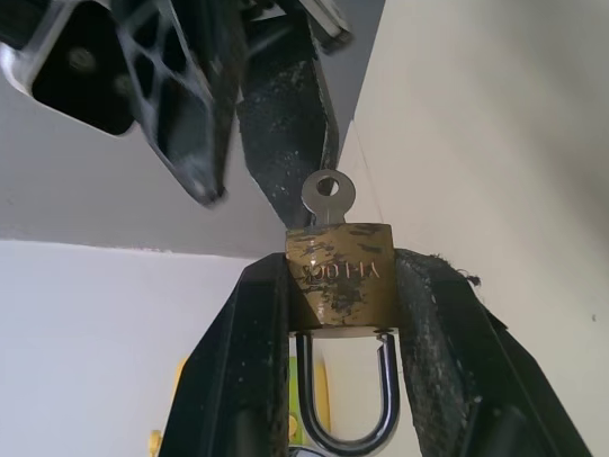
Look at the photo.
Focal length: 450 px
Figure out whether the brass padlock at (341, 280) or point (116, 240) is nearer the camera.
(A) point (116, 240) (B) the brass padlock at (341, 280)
(B)
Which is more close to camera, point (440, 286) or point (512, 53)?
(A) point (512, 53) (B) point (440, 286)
(B)
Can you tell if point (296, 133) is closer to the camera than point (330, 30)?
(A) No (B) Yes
(B)
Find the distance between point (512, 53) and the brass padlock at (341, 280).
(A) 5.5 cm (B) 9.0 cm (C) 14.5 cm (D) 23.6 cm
(D)
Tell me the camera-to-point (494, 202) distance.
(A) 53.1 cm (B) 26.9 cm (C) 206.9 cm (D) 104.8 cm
(B)
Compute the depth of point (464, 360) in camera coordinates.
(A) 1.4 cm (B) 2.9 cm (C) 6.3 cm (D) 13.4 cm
(C)
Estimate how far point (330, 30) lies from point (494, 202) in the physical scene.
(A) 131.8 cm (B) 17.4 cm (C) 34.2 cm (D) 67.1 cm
(B)
